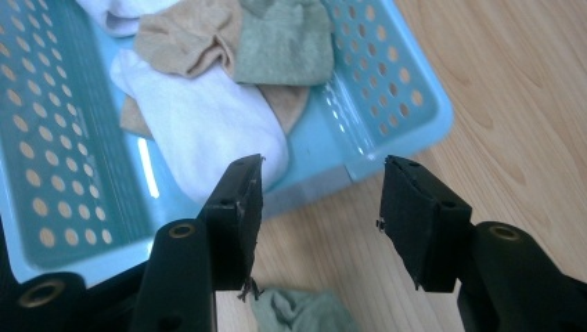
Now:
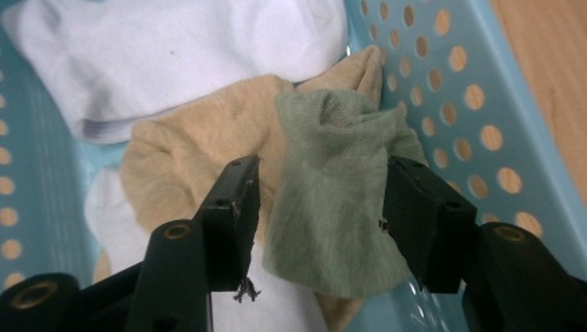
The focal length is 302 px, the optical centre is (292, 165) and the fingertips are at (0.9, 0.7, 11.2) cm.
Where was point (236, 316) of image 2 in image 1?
[220, 115]
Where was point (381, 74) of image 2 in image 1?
out of view
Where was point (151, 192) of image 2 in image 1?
[158, 49]
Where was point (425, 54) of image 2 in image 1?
out of view
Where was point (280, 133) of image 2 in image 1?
[239, 14]
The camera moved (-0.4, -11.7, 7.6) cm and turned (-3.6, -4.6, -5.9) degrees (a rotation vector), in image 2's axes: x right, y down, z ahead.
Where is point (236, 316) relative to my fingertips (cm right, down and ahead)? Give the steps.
Same point in image 1: (220, 115)
Lens distortion: small
Corrected for the turn = (220, 115) rotated by (3.6, 4.6, 5.9) degrees = (251, 90)
Parallax in y = 90 - 316 = -226 px
Pixels from centre = 90 - 165 = -75 px
Depth = (focal length * move down - pixels from centre * move ahead) / parallax = (302 * (-11.7) - (-75) * 7.6) / (-226) = (-3533.4 - (-570)) / (-226) = -2963.4 / (-226) = 13.1 cm
Right of the camera = (x - centre x) * depth / focal length = (236 - 292) * 13.1 / 302 = -2.4 cm
Down from the camera = (y - centre y) * depth / focal length = (316 - 165) * 13.1 / 302 = 6.5 cm
From the fingertips = (right, down, depth) - fingertips = (-2.4, 6.5, 13.1) - (0.9, 0.7, 11.2) = (-3.3, 5.8, 1.9) cm
Between the fingers? no
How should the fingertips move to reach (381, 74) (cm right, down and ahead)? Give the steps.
Same point in image 1: out of view, so can't triangulate
Estimated depth ≈ 15.7 cm
Right of the camera = (x - centre x) * depth / focal length = (381 - 292) * 15.7 / 302 = 4.6 cm
Down from the camera = (y - centre y) * depth / focal length = (74 - 165) * 15.7 / 302 = -4.7 cm
From the fingertips = (right, down, depth) - fingertips = (4.6, -4.7, 15.7) - (0.9, 0.7, 11.2) = (3.7, -5.4, 4.5) cm
Between the fingers? no
